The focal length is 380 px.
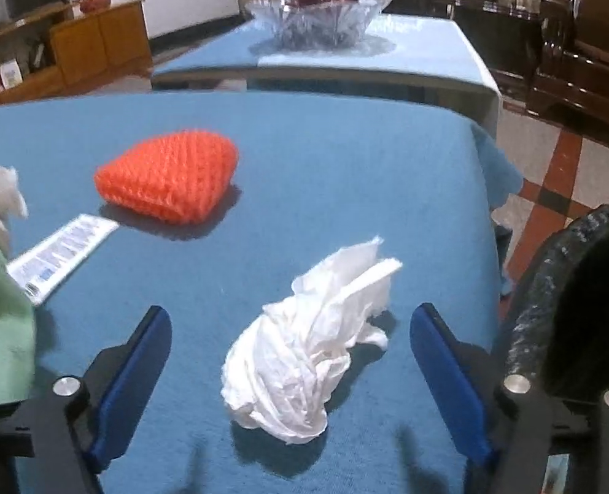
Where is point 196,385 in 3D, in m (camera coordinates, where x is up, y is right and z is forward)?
(-0.066, -0.050, 0.166)

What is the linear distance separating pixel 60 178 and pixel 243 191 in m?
0.210

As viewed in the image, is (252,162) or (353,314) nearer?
(353,314)

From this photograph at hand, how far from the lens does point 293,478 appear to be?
132 millimetres

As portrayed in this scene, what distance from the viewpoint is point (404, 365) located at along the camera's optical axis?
0.549 feet

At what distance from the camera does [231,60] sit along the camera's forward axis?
571 millimetres

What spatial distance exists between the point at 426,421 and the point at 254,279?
0.121 metres

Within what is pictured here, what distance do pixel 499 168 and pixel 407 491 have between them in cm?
38.2

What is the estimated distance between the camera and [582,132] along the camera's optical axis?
4.506 ft

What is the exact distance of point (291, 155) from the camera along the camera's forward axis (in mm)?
316

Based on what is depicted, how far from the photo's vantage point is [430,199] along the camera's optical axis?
26.1 centimetres

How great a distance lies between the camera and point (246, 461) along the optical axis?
13.8 cm

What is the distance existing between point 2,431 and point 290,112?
38.4 centimetres

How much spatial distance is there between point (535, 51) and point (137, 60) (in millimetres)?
2819

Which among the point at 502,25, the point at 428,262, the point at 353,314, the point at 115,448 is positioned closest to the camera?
the point at 115,448

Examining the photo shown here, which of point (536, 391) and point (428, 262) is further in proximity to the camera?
point (428, 262)

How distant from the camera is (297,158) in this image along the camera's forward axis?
0.312 meters

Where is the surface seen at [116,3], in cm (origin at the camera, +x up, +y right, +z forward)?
(201.9, -158.2, 239.8)

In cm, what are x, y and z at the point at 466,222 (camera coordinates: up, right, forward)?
(1.5, 11.1, 24.1)

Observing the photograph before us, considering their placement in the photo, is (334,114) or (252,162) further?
(334,114)

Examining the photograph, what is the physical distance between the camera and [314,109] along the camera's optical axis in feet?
1.275

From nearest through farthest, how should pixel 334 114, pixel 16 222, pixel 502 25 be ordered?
pixel 16 222 < pixel 334 114 < pixel 502 25

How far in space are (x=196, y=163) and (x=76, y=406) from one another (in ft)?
0.672
